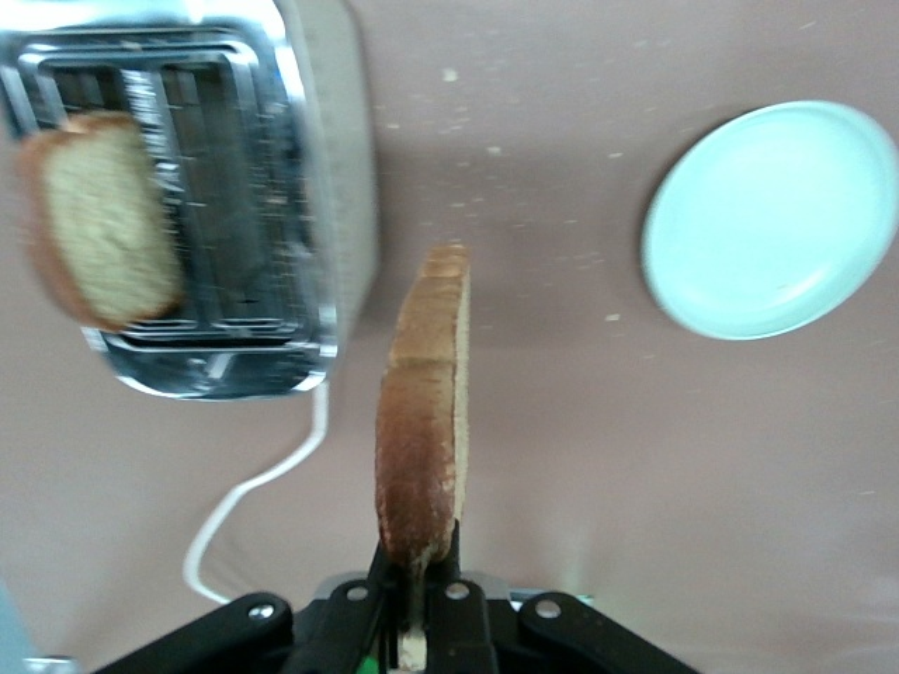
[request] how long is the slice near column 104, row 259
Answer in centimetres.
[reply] My estimate is 10.2 cm.
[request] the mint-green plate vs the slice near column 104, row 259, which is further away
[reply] I'd go with the mint-green plate.
